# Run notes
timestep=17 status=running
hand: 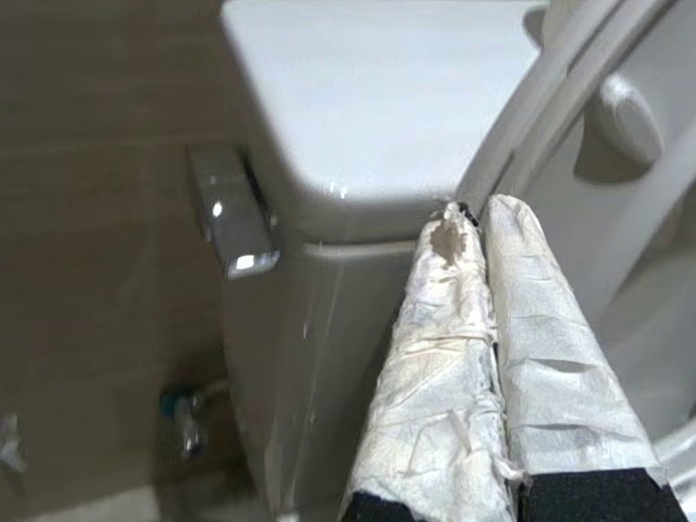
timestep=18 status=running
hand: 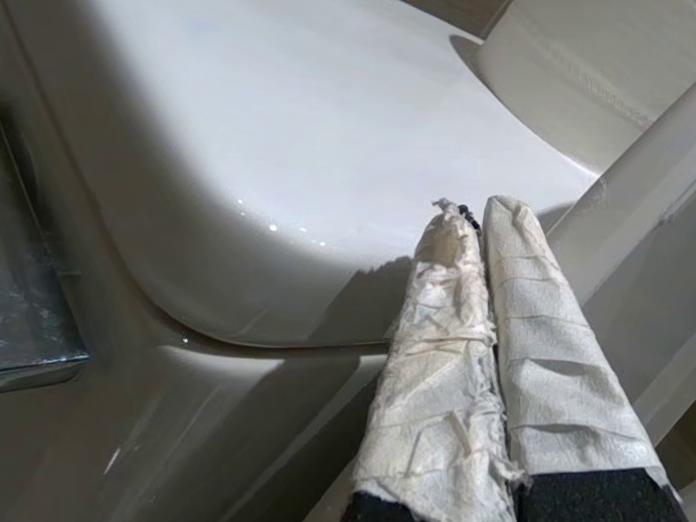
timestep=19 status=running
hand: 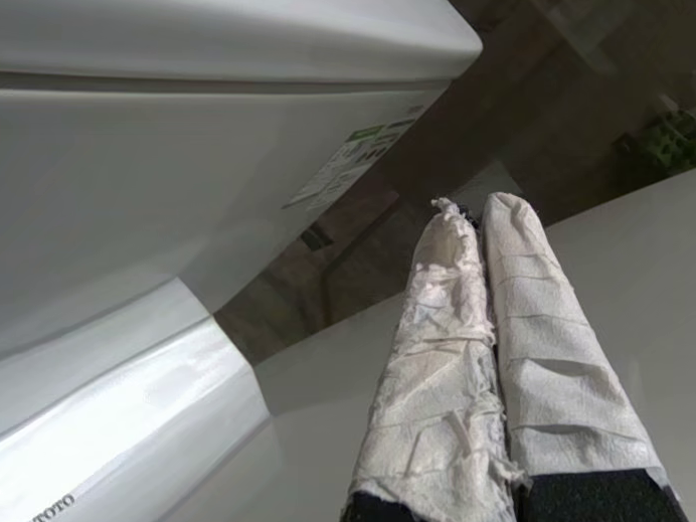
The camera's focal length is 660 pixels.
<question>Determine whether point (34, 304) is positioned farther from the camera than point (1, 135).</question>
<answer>Yes</answer>
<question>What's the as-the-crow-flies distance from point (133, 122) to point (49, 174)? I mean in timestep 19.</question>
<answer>2.8 centimetres</answer>
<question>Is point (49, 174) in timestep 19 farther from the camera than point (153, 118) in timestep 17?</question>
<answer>No</answer>
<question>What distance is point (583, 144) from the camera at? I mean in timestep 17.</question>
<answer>21.9 centimetres</answer>
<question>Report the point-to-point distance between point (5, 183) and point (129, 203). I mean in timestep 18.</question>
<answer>4.6 centimetres</answer>
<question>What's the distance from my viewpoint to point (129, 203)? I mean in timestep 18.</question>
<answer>12.2 centimetres</answer>
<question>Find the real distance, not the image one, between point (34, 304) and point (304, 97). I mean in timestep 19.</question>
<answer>13.6 centimetres</answer>
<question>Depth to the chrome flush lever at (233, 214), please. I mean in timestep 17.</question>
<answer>30.0 centimetres</answer>
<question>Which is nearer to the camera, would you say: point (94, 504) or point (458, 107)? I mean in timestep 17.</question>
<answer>Point (458, 107)</answer>
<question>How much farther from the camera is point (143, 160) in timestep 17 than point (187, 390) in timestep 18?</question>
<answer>41.4 centimetres</answer>
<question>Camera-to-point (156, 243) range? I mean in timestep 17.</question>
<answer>61.3 centimetres</answer>
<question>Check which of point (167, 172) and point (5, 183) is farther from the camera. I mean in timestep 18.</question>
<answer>Point (5, 183)</answer>
